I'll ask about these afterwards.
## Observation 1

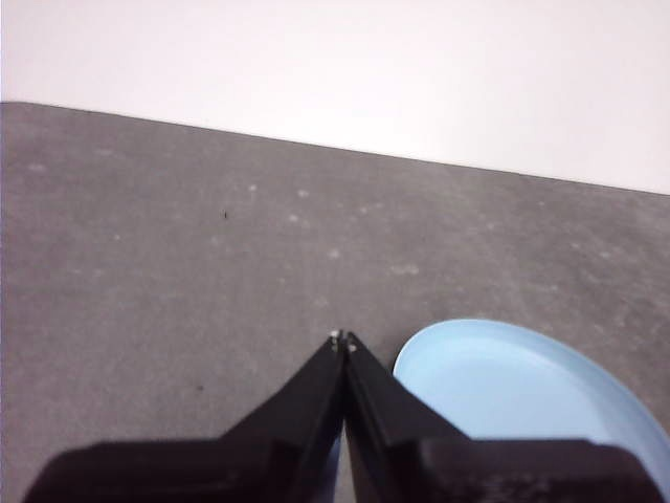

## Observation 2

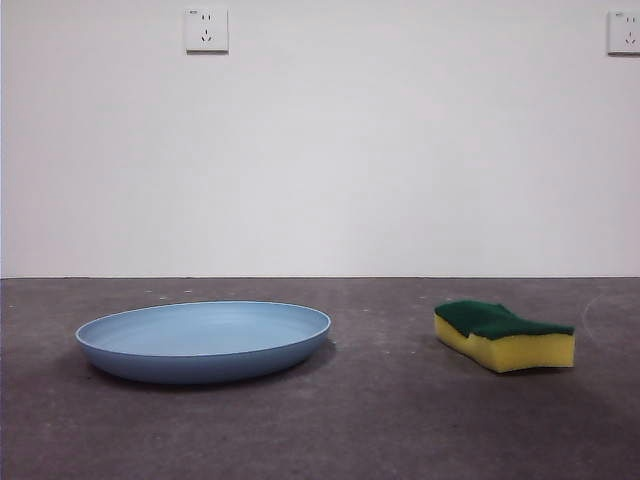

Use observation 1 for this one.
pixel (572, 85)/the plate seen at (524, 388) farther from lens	pixel (572, 85)
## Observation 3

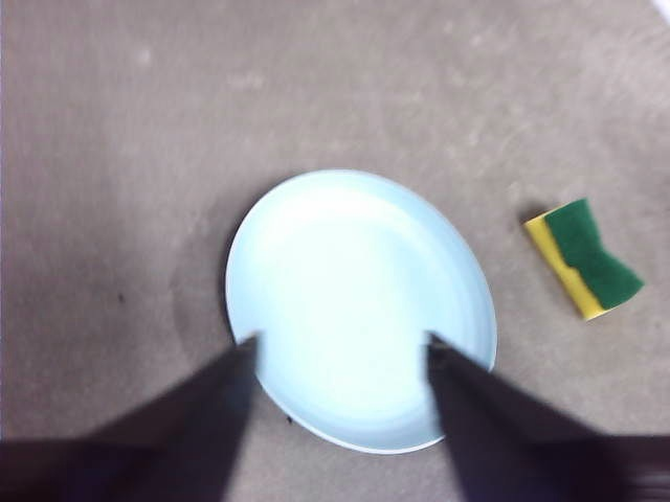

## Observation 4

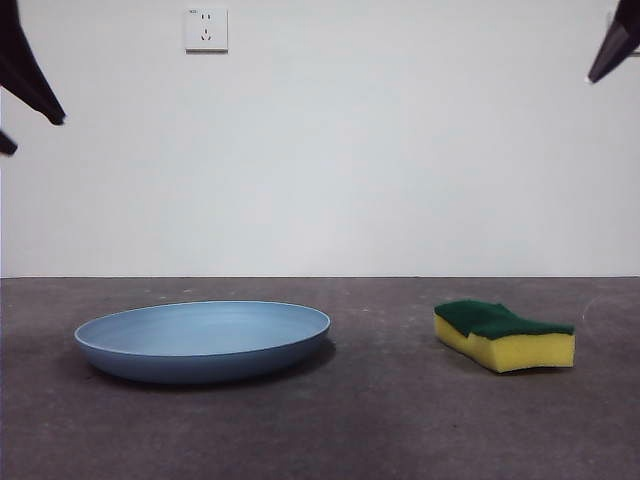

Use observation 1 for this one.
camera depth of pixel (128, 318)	359 millimetres
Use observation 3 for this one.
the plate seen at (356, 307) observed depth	337 millimetres
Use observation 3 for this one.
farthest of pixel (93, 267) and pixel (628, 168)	pixel (628, 168)
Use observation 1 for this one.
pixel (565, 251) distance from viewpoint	635 millimetres
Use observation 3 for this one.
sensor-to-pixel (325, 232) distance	355 millimetres
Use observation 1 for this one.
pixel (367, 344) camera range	391 millimetres
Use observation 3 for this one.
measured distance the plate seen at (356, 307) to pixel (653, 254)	385 millimetres
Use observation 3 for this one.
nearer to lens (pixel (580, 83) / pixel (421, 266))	pixel (421, 266)
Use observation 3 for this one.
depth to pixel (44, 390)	245 millimetres
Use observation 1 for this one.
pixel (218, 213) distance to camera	523 millimetres
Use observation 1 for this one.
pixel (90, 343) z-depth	331 millimetres
